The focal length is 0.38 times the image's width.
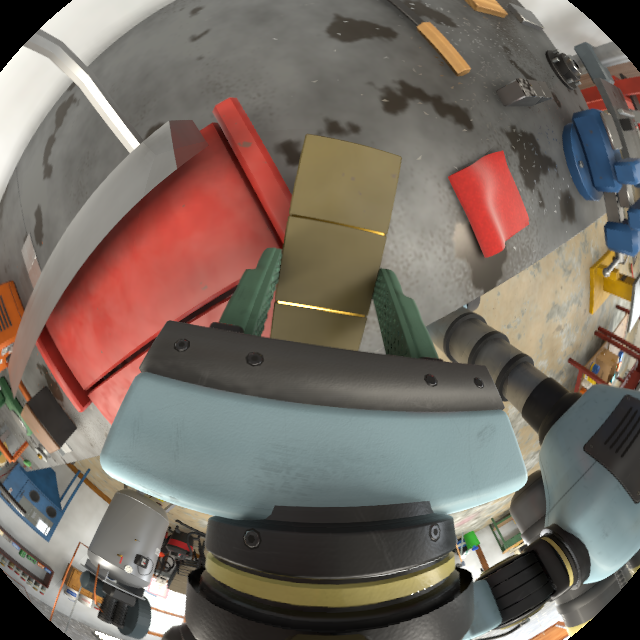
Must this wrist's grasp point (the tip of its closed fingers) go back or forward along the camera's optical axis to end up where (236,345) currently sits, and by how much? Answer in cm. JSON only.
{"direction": "back", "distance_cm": 8.7}

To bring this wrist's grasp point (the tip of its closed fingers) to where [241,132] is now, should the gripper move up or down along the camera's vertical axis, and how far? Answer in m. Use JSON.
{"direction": "up", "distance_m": 0.118}

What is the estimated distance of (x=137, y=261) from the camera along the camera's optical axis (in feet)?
0.651

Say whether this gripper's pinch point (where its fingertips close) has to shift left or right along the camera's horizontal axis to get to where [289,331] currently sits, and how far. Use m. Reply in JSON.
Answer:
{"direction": "left", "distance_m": 0.025}

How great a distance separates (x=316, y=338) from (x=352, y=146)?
4.89 inches

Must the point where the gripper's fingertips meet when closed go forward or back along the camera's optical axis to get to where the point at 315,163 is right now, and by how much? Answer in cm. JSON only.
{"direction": "back", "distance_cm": 2.8}

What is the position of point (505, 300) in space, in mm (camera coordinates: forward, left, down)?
(1272, -1214, -128)

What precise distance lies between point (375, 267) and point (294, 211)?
0.059 metres

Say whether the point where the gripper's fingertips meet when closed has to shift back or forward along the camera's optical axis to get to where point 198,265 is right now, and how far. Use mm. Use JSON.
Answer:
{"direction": "forward", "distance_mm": 56}

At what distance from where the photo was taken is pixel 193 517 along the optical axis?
208.1 cm

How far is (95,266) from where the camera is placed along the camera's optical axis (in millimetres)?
194

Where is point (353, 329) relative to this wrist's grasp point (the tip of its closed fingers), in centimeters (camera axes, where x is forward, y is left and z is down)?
(0.9, -1.6, 3.7)

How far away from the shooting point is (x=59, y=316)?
0.684 ft

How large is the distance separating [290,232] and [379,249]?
0.054 metres

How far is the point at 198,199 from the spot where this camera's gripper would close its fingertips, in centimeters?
14.5

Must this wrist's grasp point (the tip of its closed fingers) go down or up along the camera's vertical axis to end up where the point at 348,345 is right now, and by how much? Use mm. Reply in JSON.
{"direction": "down", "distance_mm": 47}

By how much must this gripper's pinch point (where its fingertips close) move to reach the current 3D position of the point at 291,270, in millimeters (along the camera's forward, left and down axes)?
(-6, 23, 1)

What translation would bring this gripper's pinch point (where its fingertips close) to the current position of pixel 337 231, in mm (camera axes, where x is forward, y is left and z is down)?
(-13, -5, -22)

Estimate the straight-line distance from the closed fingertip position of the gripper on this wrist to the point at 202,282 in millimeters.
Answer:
133

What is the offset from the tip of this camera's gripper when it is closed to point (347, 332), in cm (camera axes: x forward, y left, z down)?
(0.9, -1.2, 3.9)
